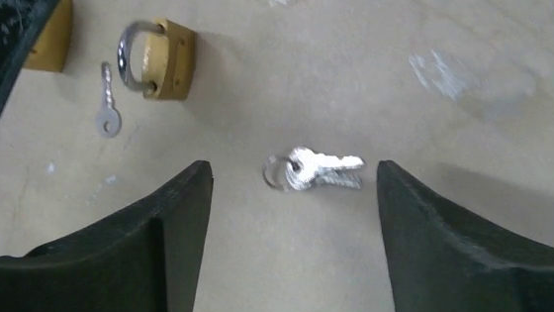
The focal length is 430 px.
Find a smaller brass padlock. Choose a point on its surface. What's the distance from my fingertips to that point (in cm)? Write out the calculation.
Where the fingertips would meet: at (294, 169), depth ≈ 15.0 cm
Smaller brass padlock: at (163, 83), depth ≈ 20.6 cm
Ahead = object depth - fingertip depth = 20.6 - 15.0 = 5.6 cm
Right of the fingertips ≈ -6.3 cm
Down from the fingertips ≈ -3.5 cm
Distance = √(ahead² + right² + down²) = √(5.6² + (-6.3)² + (-3.5)²) = 9.1 cm
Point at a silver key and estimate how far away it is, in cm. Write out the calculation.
Pixel: (108, 119)
Opposite edges: (108, 63), (108, 137)
Apparent span = 137 - 63 = 74 px
Real span ≈ 4.3 cm
Distance = focal length × real span / apparent span = 430 × 4.3 / 74 = 25.0 cm
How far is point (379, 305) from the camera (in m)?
0.18
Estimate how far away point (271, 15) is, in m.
0.20
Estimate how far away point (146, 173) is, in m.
0.24
